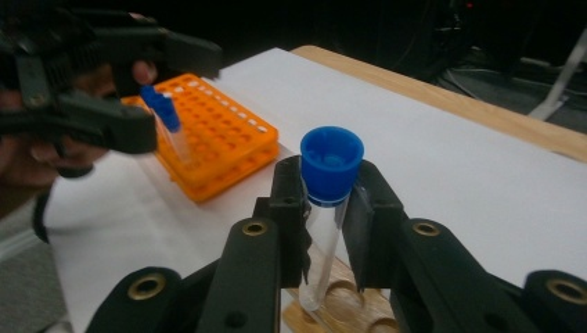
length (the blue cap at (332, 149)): 19 mm
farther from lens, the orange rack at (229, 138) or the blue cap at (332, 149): The orange rack
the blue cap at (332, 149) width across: 13 mm
